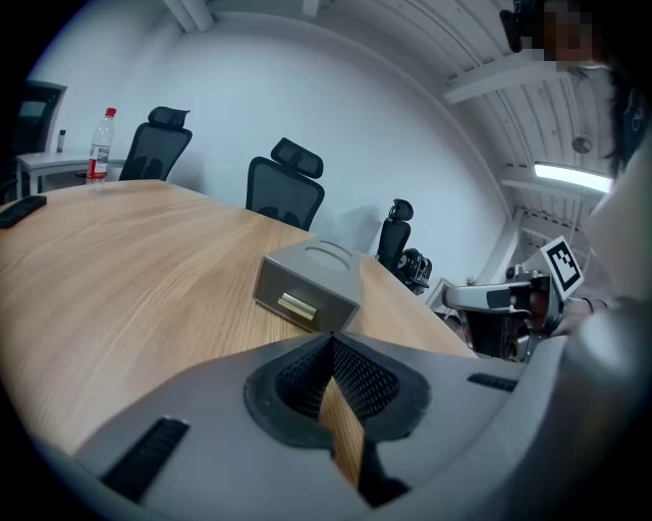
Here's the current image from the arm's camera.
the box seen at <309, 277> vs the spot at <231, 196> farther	The spot at <231, 196>
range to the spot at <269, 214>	87.6 centimeters
